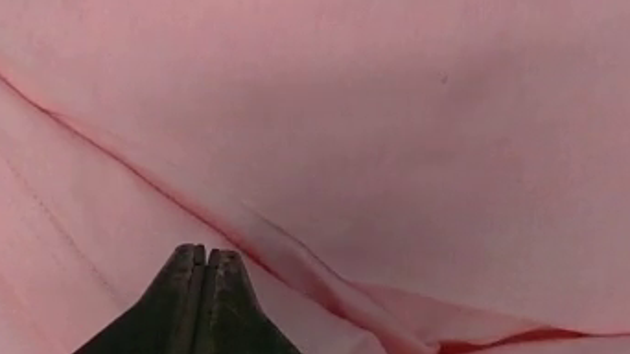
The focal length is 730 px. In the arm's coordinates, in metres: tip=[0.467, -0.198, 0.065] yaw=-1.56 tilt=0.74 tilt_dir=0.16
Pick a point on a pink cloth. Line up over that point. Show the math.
Pink cloth: pixel (476, 139)
Spot straight below the gripper: (242, 217)
Gap right in the picture ~ 0.060 m
Gap up in the picture ~ 0.022 m
Picture right, in the arm's axes = (cos(yaw), sin(yaw)) = (cos(-1.56), sin(-1.56)) = (0.011, -1.000)
Picture up, in the arm's axes = (-sin(yaw), cos(yaw)) = (1.000, 0.011)
Move = gap right * picture right + gap up * picture up = 0.060 * (0.011, -1.000) + 0.022 * (1.000, 0.011) = (0.023, -0.060) m
Target = tip + move = (0.467, -0.198) + (0.023, -0.060) = (0.490, -0.258) m
Length of the move = sqrt(0.023**2 + (-0.060)**2) = 0.064 m
Lined up before the move (within 0.02 m)? 0.064 >= 0.02, so no
